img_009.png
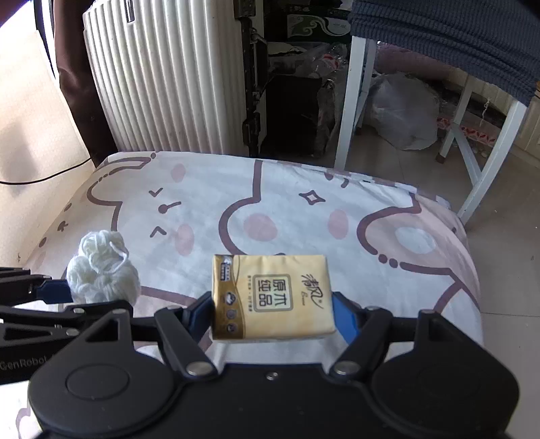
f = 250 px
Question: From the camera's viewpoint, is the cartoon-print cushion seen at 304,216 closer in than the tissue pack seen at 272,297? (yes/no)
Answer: no

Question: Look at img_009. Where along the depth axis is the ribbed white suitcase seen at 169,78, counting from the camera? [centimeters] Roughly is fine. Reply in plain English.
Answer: The depth of the ribbed white suitcase seen at 169,78 is 36 cm.

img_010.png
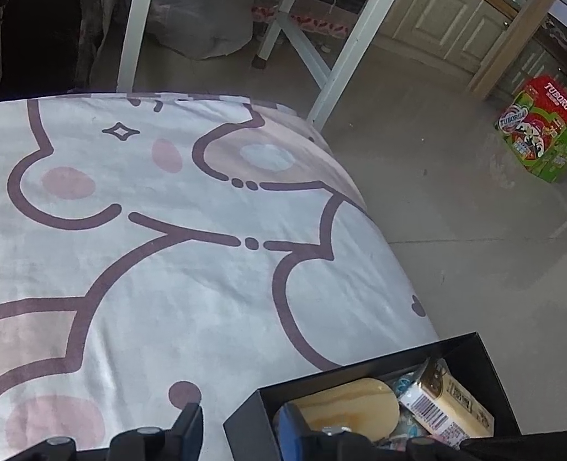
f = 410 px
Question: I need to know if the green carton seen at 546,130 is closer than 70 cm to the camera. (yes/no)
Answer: no

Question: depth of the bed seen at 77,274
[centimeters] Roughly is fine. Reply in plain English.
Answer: The scene depth at the bed seen at 77,274 is 27 cm.

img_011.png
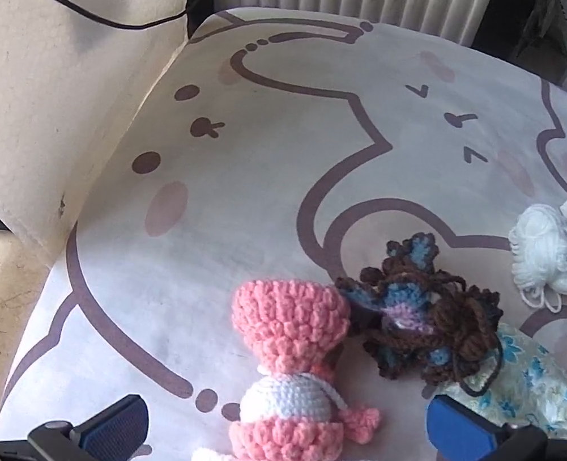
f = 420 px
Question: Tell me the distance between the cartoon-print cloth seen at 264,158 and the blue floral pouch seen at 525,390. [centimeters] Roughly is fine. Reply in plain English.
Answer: The Euclidean distance from the cartoon-print cloth seen at 264,158 to the blue floral pouch seen at 525,390 measures 25 cm.

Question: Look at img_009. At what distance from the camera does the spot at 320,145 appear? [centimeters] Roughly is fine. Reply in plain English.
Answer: Seen from the camera, the spot at 320,145 lies at a depth of 67 cm.

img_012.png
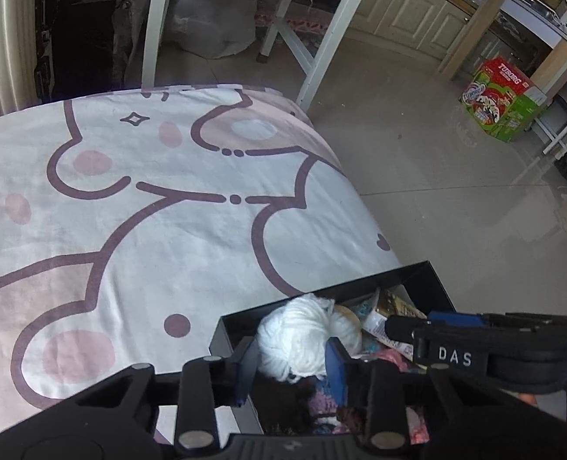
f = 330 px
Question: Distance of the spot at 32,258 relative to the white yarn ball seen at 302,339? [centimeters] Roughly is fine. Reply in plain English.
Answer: In the real scene, the white yarn ball seen at 302,339 and the spot at 32,258 are separated by 25 cm, point to point.

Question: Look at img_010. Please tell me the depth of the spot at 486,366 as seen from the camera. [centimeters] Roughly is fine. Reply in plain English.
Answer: The spot at 486,366 sits 29 cm from the camera.

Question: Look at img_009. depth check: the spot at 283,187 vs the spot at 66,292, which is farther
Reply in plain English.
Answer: Of the two, the spot at 283,187 and the spot at 66,292, the farther is the spot at 283,187.

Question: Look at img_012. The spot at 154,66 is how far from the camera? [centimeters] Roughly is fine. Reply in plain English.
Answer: The estimated depth of the spot at 154,66 from the camera is 52 cm.

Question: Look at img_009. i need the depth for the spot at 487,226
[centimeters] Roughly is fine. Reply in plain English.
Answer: The spot at 487,226 sits 55 cm from the camera.

